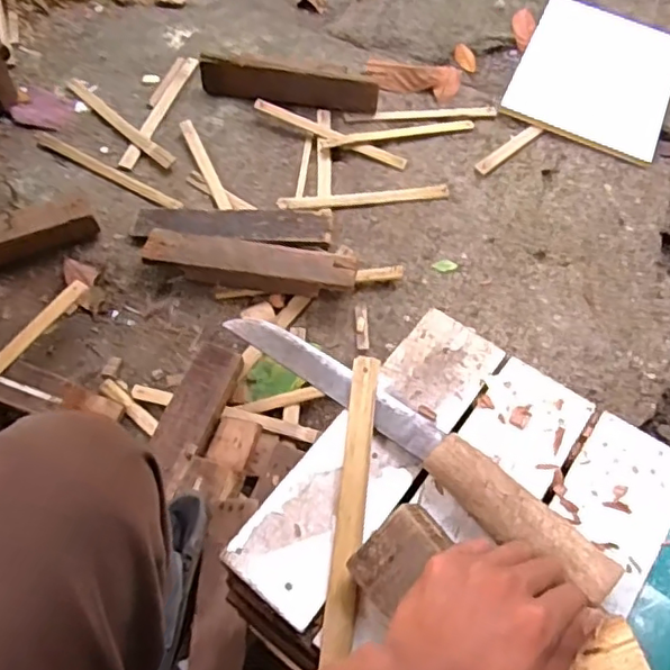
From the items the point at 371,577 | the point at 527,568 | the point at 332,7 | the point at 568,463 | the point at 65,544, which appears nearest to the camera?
the point at 65,544

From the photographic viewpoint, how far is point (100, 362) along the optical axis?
3.131 feet

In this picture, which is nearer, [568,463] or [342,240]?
[568,463]

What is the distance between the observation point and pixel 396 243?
3.394 feet

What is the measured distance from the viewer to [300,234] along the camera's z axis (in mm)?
982

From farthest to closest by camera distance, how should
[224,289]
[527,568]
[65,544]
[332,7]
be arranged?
[332,7], [224,289], [527,568], [65,544]

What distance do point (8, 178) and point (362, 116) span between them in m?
0.605

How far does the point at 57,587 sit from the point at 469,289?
786 millimetres

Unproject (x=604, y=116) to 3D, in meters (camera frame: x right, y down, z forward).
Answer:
(0.493, -0.401, 1.172)

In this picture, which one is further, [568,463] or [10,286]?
[10,286]

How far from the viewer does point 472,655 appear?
1.206 feet

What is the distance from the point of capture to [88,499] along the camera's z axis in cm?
32.4

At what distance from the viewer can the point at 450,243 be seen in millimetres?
1042

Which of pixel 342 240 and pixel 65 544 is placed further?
pixel 342 240

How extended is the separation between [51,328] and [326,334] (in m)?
0.391

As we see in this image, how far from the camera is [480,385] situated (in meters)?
0.566

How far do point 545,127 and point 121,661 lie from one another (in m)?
1.101

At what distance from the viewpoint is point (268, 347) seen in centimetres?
60.2

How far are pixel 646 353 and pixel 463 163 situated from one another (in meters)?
0.435

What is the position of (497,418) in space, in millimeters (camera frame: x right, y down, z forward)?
(137, 70, 548)

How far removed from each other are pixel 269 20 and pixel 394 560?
1.200 meters

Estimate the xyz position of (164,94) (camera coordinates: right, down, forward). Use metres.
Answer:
(-0.309, -0.437, 1.192)

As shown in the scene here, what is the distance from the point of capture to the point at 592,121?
116.4 centimetres
